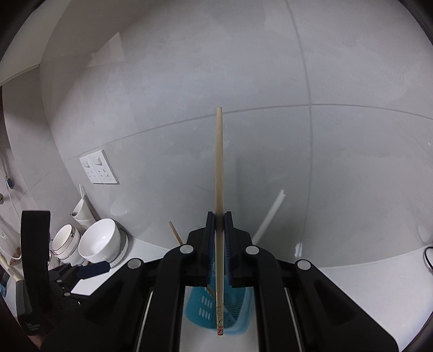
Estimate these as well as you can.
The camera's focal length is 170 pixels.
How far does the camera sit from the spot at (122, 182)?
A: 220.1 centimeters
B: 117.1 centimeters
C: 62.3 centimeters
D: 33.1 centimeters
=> D
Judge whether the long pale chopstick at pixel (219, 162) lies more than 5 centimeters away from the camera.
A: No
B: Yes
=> B
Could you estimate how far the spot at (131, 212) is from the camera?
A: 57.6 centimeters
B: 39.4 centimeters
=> B
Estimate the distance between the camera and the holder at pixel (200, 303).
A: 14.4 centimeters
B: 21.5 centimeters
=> B
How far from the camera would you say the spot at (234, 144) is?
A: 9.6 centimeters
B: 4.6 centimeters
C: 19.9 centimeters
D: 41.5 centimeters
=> C
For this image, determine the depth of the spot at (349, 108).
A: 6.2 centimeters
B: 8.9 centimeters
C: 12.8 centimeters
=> C
